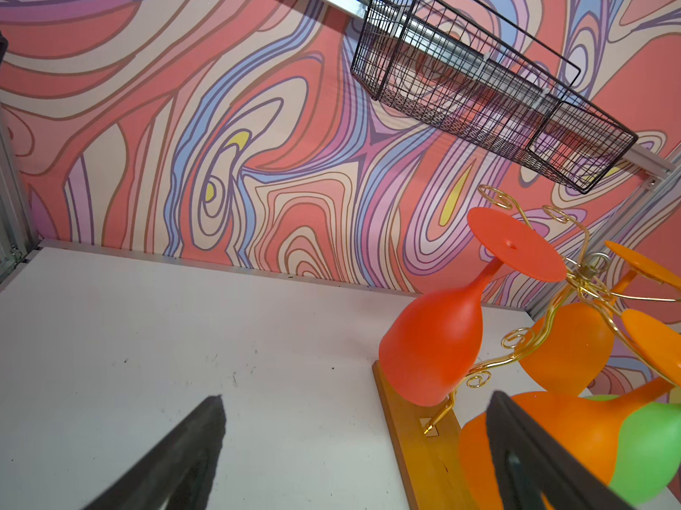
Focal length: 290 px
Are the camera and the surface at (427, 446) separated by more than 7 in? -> yes
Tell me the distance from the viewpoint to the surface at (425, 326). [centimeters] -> Roughly 25.8 cm.
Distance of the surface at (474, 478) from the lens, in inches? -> Looks like 9.7 in.
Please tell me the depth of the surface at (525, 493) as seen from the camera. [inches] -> Close to 3.0 in.
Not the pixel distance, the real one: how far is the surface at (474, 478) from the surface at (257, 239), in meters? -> I get 0.484 m.
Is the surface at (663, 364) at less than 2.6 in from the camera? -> no
